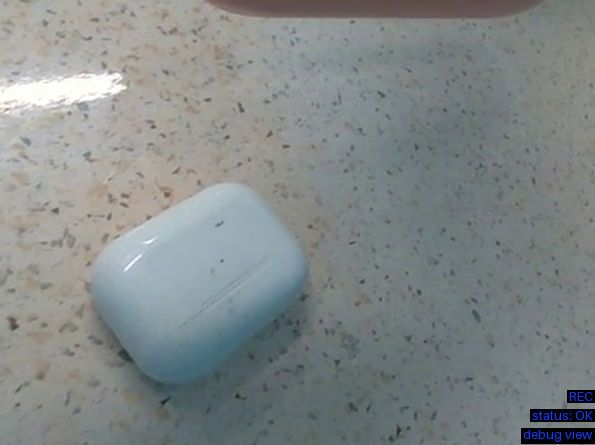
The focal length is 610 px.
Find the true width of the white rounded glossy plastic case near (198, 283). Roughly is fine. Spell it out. Six centimetres.
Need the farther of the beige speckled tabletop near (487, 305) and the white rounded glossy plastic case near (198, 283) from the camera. The beige speckled tabletop.
